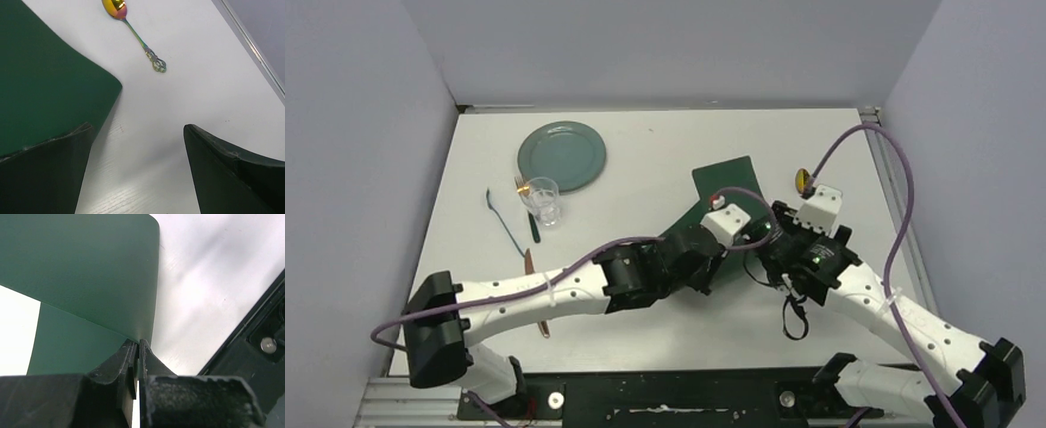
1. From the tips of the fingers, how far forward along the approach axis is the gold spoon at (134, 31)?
25.5 cm
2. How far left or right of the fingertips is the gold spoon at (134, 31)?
1.3 cm to the left
